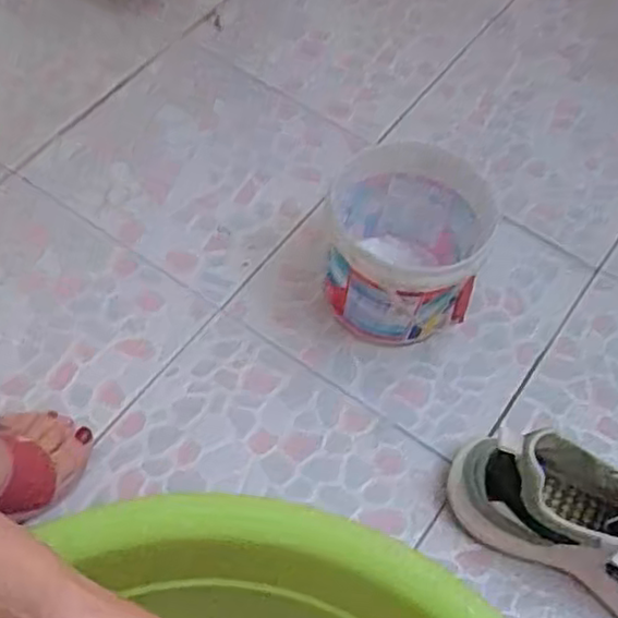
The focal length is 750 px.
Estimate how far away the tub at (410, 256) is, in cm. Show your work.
Endpoints: (407, 142), (407, 345)
Actual size ≈ 19.5 cm
Size in the image = 345 - 142 = 203 px
Depth = focal length · actual size / size in the image = 750 · 19.5 / 203 = 72.0 cm
